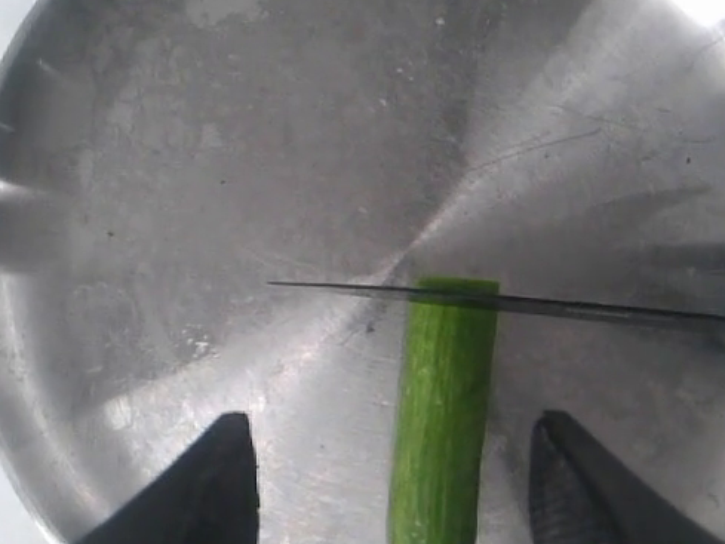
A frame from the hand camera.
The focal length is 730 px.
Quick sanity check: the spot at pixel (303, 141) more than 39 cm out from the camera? no
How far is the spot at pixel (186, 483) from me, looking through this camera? 9.2 cm
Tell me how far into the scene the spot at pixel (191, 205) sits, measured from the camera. 22.4 cm
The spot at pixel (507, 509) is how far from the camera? 21.9 cm
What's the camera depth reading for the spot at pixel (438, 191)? 22.2 cm
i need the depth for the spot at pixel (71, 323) 22.5 cm
